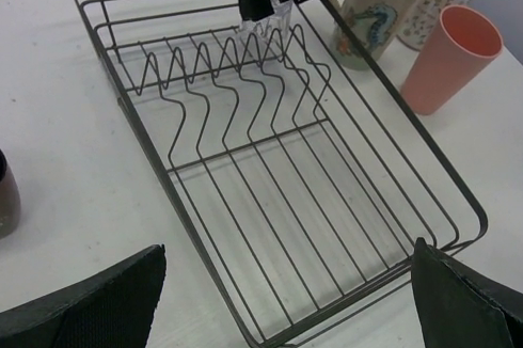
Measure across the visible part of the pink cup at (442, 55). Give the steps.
Physical size ≈ 7.5 cm
Edges: (427, 39), (466, 82)
Apparent size = √((466 − 427)² + (82 − 39)²) = 58 px
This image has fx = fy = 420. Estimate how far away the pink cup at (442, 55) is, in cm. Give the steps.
Depth = focal length × physical size / apparent size = 420 × 7.5 / 58 = 54.3 cm
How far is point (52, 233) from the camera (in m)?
0.377
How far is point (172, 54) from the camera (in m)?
0.506
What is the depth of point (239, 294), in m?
0.398
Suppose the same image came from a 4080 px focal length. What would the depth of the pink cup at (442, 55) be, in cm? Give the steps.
Depth = focal length × physical size / apparent size = 4080 × 7.5 / 58 = 527.6 cm
